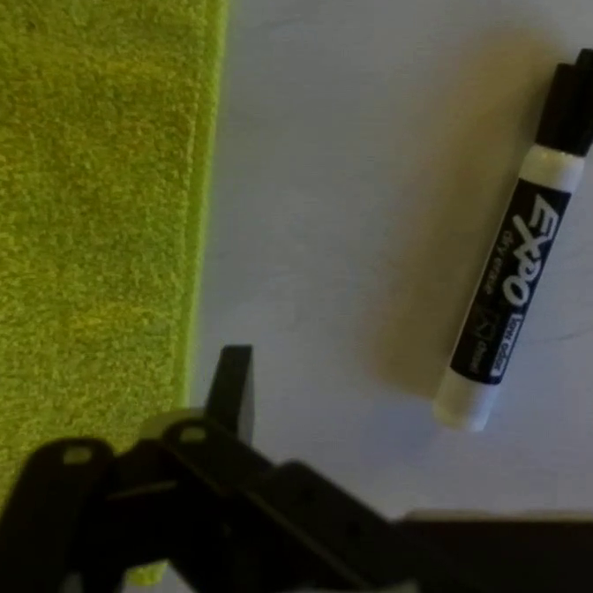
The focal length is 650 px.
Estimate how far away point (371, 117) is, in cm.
19.5
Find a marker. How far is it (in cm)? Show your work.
Pixel: (583, 86)
Edge pixels: (499, 228), (550, 248)
Span in pixels = √((550 - 499)² + (248 - 228)²) = 55 px
Physical span ≈ 1.6 cm
Distance = focal length · physical span / span in pixels = 650 · 1.6 / 55 = 18.9 cm
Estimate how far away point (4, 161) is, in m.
0.191
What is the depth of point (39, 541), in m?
0.088
